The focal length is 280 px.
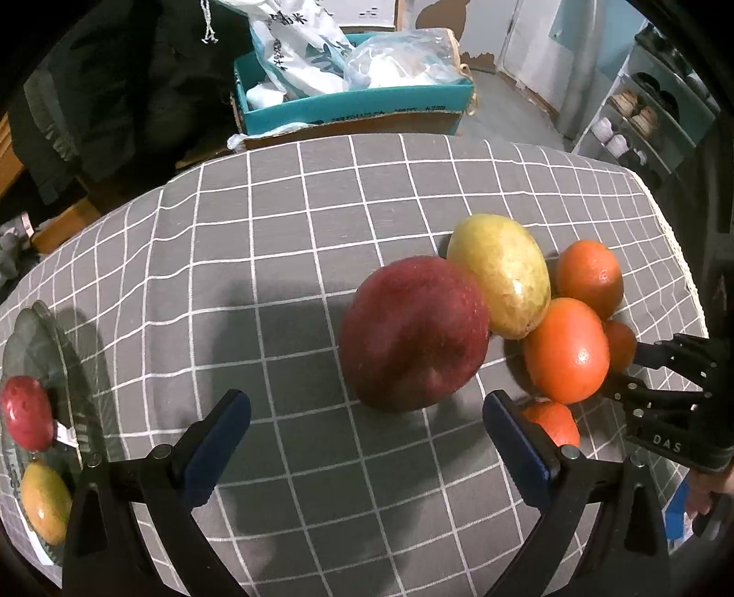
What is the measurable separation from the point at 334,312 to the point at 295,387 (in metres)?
0.05

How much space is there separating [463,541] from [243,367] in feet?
0.55

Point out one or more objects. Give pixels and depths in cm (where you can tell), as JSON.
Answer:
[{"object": "red apple", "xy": [413, 331], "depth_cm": 10.0}, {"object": "red fruit", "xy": [25, 411]}, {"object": "yellow-orange fruit", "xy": [44, 503]}, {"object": "teal box", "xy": [353, 101], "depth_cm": 29.3}, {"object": "yellow-green mango", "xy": [500, 271], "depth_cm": 12.5}, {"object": "glass plate", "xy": [51, 331]}]

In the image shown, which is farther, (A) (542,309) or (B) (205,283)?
(B) (205,283)

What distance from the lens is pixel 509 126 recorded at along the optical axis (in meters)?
0.88

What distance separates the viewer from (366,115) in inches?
12.60

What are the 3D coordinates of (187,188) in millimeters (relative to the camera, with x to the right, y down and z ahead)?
(-138, -94, 172)

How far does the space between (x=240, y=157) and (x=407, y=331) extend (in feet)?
0.63

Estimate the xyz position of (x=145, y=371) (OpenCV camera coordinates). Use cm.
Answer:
(-13.0, 3.7, 12.7)

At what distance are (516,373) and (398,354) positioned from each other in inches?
4.44

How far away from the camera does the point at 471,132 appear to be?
32.19 inches

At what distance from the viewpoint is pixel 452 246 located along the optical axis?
15.5 cm

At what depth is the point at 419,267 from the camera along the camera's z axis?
4.45 inches

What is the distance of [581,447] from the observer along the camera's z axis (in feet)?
0.47

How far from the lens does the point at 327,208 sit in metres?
0.19

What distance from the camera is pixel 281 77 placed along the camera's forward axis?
11.62 inches

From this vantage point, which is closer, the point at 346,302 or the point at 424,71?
the point at 346,302

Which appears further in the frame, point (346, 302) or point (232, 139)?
point (232, 139)
